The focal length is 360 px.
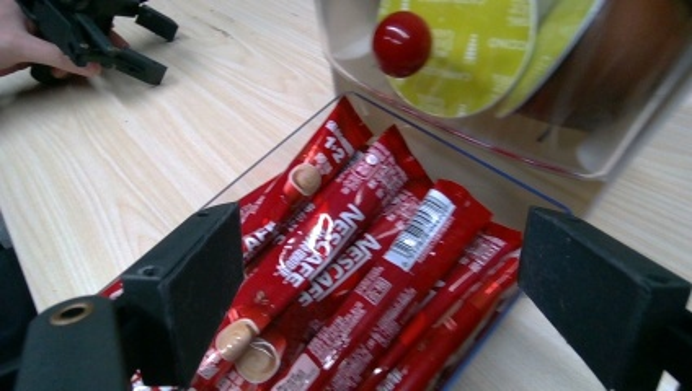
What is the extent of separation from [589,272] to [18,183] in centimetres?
38.4

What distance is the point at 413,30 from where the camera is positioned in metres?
0.09

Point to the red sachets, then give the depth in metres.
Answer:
(359, 263), 0.141 metres

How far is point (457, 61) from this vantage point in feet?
0.37

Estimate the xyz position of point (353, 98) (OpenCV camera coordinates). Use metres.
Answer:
(0.004, -0.048, 0.177)

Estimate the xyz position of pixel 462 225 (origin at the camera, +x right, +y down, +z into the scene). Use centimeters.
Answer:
(4.5, 1.2, 13.6)

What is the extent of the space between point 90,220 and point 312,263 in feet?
0.69

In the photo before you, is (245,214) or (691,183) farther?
(691,183)

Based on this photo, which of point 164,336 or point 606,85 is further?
point 606,85

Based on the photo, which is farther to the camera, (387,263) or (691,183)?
(691,183)

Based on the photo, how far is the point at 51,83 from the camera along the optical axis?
1.258ft

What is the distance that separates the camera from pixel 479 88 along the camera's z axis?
11.4cm

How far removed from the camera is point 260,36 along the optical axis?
406 millimetres

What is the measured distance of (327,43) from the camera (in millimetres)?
155

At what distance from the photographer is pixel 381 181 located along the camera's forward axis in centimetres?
14.8

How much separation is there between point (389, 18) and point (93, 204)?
0.27 meters

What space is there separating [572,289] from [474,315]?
4.4cm

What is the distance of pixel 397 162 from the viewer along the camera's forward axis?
15.4 cm
